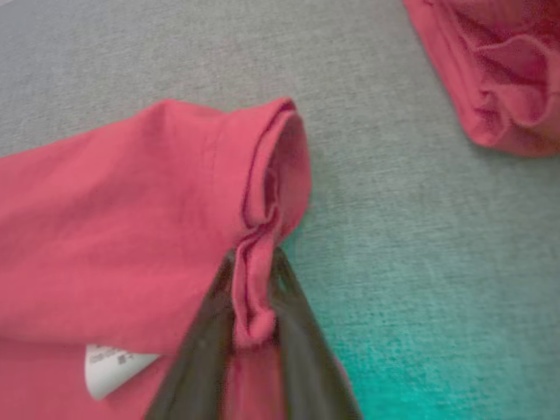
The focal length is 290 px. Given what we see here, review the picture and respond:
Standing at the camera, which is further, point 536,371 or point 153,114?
point 153,114

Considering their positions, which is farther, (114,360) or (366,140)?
(366,140)

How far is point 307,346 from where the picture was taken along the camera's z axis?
0.062m

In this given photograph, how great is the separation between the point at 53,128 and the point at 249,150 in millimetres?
115

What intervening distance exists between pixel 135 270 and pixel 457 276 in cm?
10.4

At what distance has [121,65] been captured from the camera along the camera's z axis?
14.5 centimetres

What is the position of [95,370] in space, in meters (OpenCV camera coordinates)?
(-0.056, 0.049, 0.078)

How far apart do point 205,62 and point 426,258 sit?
0.127m

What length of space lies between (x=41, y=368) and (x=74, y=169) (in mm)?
75

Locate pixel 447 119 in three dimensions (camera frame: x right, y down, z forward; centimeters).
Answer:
(6.1, -3.3, 11.3)

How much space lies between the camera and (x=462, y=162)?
0.106 m

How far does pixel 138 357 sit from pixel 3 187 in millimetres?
101

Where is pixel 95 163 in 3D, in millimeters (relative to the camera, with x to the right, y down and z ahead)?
(-71, -18, 105)

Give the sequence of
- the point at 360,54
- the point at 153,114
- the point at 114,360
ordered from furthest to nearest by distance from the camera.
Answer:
the point at 360,54, the point at 153,114, the point at 114,360

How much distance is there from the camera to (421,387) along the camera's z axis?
8.3 centimetres

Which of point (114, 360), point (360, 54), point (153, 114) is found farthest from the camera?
point (360, 54)

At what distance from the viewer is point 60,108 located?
0.452 feet

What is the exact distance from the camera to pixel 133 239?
9.5 cm

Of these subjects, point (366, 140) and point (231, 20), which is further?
point (231, 20)

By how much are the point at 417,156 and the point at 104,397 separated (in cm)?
13.3

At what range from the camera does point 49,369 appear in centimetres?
8.7

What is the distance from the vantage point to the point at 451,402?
0.081 metres

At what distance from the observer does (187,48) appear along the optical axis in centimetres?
14.4
